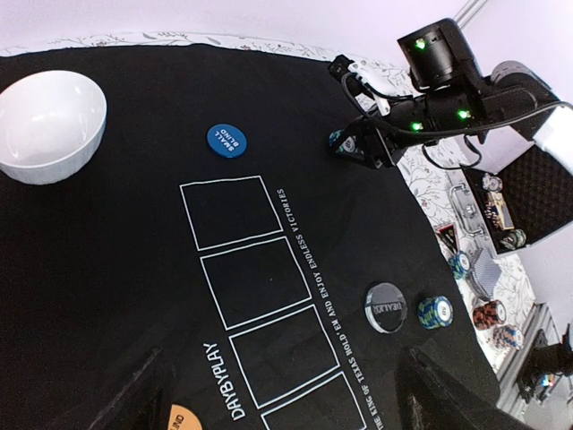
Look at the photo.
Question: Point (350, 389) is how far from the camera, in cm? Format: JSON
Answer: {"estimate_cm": 26.8}

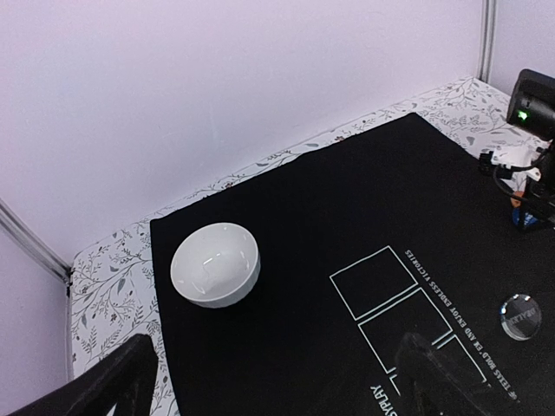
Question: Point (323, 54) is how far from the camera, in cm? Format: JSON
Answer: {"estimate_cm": 48.3}

